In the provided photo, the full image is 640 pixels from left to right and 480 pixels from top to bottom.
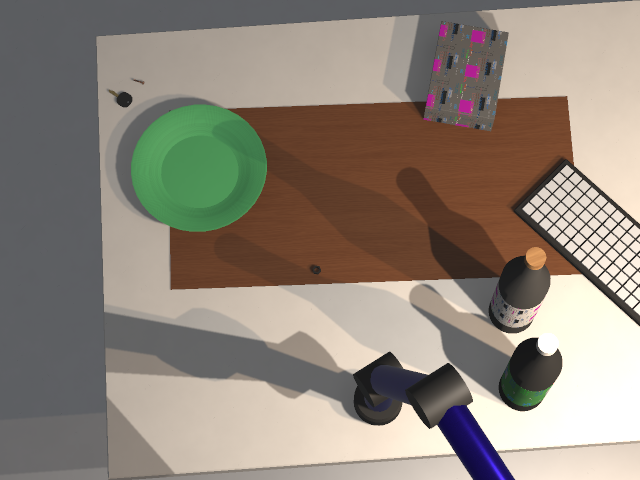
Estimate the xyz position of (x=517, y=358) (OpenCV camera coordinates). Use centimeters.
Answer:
(29.6, 17.7, 224.2)

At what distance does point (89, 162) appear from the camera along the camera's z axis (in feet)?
10.824

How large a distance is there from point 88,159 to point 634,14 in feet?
4.174

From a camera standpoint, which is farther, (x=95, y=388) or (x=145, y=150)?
(x=95, y=388)

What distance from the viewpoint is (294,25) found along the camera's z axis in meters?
2.634

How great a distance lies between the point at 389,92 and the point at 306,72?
0.149 m

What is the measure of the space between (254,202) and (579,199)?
545 mm

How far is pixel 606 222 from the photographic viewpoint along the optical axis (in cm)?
250.0

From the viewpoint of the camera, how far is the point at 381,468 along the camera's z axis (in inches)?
121.59

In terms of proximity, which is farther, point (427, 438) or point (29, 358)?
point (29, 358)

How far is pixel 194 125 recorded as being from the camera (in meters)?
2.564

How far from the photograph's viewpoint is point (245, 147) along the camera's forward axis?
2.549 meters

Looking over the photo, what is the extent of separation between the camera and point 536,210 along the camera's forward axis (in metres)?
2.511

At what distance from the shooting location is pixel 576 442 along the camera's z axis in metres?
2.405

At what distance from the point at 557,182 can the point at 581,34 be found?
0.290m

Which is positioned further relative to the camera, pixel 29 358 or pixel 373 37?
pixel 29 358

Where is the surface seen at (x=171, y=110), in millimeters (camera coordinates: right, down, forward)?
(-256, -223, 2585)
